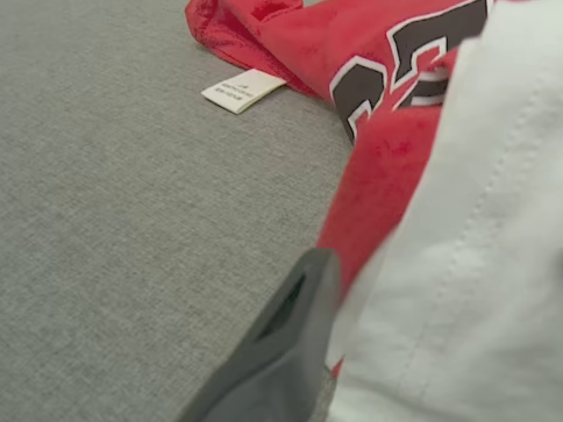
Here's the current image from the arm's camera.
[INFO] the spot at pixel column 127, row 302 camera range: 21 cm
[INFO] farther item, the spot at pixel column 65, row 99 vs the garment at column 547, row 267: the spot at pixel column 65, row 99
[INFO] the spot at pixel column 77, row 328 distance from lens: 21 cm
